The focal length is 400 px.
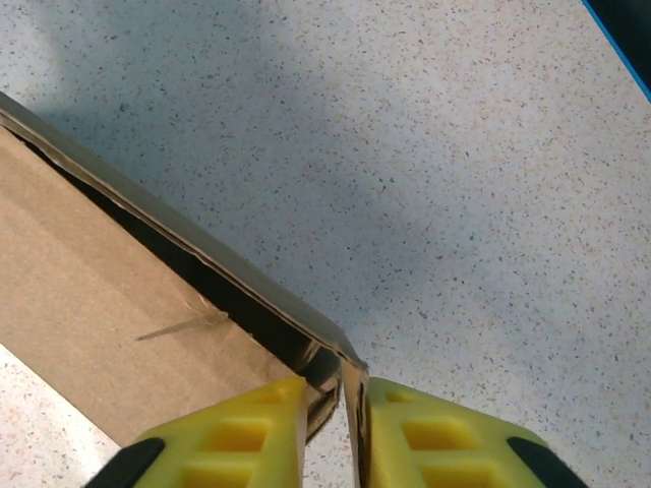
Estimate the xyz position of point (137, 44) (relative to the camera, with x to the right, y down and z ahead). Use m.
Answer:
(-0.156, -0.168, 0.324)

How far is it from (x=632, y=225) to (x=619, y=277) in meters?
0.047

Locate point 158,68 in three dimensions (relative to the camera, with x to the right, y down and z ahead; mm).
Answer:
(-138, -146, 322)

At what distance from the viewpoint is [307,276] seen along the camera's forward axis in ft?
0.983

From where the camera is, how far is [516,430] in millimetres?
65

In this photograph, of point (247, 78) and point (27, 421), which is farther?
point (247, 78)

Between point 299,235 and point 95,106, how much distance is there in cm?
19.2

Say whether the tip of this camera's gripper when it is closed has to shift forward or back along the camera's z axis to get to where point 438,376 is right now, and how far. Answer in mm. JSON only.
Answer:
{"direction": "forward", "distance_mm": 201}

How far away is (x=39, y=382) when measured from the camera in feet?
0.885

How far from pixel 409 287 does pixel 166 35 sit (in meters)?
0.287

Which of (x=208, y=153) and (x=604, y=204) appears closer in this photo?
(x=208, y=153)

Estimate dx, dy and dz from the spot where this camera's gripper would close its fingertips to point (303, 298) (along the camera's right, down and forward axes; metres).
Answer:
(-0.019, 0.003, 0.203)

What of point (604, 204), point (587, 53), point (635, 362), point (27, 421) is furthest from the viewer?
point (587, 53)

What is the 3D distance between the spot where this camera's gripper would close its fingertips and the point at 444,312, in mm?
228

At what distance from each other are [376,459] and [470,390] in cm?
25.9

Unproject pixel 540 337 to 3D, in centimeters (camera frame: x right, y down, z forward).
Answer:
(16.5, 6.9, 30.6)

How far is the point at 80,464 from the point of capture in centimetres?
26.1

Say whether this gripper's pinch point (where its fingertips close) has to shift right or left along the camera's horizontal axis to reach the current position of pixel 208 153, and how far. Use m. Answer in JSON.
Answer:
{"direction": "left", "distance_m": 0.095}

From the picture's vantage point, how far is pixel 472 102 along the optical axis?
1.119ft

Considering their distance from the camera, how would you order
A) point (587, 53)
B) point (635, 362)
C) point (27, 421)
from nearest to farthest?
point (27, 421) < point (635, 362) < point (587, 53)

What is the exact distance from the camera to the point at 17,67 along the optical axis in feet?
1.022

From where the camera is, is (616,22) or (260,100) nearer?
(260,100)

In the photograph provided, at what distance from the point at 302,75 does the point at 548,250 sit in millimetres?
248

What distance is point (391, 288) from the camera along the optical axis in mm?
304

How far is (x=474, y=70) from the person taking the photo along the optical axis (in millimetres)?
347

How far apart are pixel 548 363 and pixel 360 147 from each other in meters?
0.223

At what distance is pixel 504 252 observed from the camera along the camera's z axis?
12.48 inches
